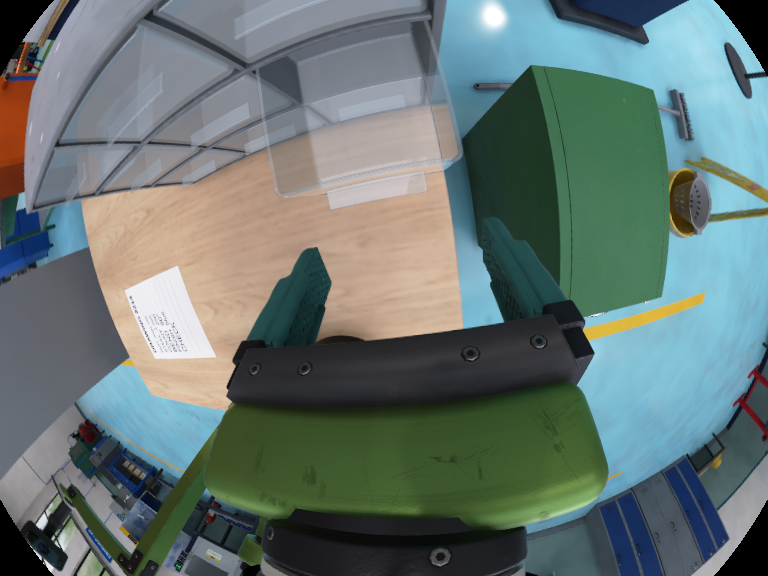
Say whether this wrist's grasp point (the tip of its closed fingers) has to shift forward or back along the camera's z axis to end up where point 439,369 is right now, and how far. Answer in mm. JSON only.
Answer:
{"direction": "back", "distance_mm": 94}

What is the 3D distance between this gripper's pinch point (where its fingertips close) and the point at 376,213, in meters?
0.206

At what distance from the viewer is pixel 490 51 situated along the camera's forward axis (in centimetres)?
65.7

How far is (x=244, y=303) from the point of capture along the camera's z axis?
417mm

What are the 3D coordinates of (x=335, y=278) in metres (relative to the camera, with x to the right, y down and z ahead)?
(-0.071, -0.014, 0.380)

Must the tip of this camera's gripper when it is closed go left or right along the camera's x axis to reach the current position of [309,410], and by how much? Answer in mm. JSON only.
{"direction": "left", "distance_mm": 28}

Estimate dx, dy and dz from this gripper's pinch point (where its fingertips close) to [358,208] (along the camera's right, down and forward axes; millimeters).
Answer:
(-44, -85, 189)

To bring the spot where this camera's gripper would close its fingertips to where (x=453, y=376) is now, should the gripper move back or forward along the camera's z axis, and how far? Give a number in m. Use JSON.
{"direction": "back", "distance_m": 0.096}

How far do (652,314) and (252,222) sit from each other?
5.885ft

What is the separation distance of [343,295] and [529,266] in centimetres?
31.8

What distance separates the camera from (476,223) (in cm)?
89.2

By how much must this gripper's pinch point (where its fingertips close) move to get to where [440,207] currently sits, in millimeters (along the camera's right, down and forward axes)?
(64, -84, 176)

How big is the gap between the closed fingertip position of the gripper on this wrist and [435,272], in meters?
0.217

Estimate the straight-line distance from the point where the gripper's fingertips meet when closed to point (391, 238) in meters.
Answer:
0.204

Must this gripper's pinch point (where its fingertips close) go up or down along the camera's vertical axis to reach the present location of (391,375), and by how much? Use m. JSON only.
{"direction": "down", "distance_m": 0.041}

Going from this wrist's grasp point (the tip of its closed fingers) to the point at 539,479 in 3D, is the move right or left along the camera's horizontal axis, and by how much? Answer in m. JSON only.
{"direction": "right", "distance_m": 0.017}

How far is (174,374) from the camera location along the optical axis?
1.762 feet

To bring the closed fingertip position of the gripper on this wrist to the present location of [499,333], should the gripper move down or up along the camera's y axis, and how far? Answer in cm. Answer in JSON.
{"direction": "down", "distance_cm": 3.2}

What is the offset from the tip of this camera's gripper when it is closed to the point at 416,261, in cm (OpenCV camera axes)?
(3.4, -1.5, 20.6)

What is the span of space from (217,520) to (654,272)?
5.822m
